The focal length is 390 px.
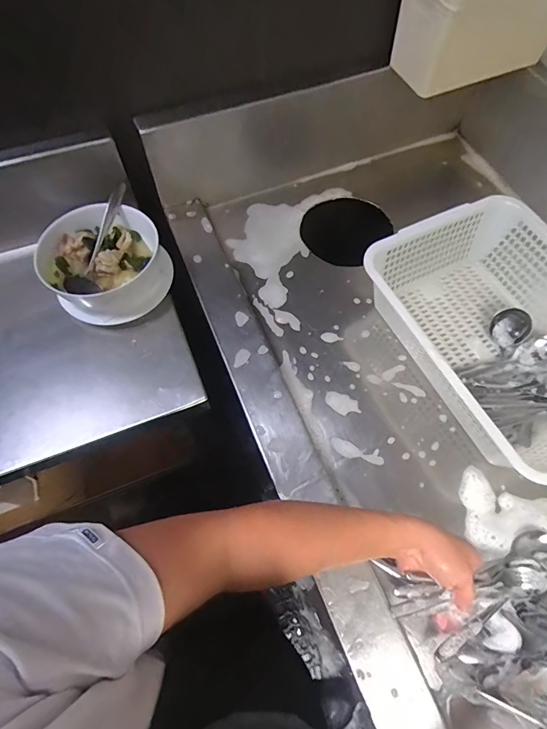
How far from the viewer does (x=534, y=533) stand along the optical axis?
1.662 ft

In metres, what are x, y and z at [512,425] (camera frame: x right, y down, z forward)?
(0.346, 0.088, 0.565)

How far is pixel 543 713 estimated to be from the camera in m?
0.43

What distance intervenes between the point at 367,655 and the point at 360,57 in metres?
0.89

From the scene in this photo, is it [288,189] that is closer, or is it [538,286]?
[538,286]

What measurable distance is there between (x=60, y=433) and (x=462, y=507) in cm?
56.9

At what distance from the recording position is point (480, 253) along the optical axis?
685mm

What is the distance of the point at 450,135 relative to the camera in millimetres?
853

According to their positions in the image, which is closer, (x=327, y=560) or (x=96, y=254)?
(x=327, y=560)

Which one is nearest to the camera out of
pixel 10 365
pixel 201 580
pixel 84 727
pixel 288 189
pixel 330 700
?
pixel 84 727

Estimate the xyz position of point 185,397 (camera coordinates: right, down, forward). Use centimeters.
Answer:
(-13.0, 4.9, 57.3)

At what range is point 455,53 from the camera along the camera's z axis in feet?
1.96

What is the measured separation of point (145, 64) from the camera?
60.3cm

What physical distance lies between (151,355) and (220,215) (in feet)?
1.05

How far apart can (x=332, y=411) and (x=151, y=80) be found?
2.026 ft

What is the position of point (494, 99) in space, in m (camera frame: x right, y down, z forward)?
(0.436, -0.525, 0.770)

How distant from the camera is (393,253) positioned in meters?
0.60

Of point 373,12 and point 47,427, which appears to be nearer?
point 47,427

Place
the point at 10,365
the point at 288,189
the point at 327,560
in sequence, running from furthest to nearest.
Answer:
the point at 288,189
the point at 10,365
the point at 327,560

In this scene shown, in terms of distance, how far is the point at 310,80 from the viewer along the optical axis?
0.67m

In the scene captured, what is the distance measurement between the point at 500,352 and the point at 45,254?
2.444ft

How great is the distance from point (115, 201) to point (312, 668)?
128.7cm

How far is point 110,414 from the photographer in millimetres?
567
